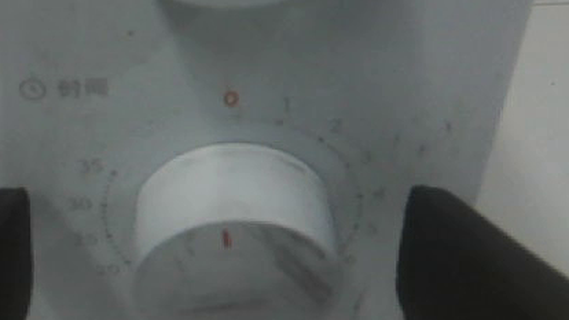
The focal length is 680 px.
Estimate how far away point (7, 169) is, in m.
0.12
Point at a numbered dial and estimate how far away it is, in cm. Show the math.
Position in the image: (237, 271)
Edge pixels: (135, 247), (336, 247)
Span in pixels = 336 - 135 = 201 px
Physical span ≈ 3.4 cm
Depth = focal length × physical span / span in pixels = 680 × 3.4 / 201 = 11.5 cm
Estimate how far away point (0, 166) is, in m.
0.12
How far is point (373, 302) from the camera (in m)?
0.15
